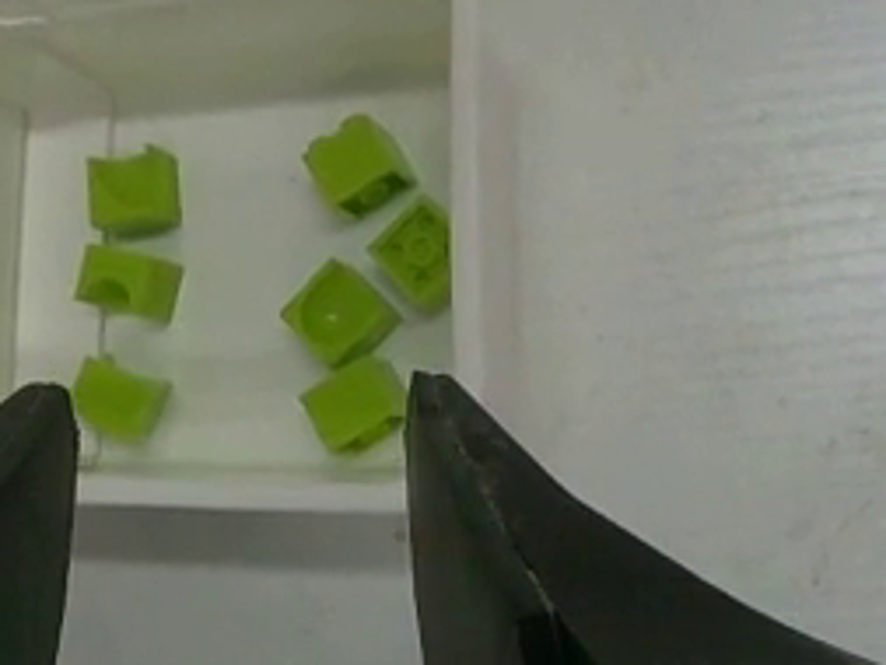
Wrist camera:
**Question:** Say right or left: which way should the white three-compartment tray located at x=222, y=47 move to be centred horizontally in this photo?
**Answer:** right

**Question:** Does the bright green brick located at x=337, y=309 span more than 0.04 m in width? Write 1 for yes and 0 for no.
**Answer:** 0

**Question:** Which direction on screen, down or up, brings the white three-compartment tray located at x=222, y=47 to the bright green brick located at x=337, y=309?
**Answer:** down

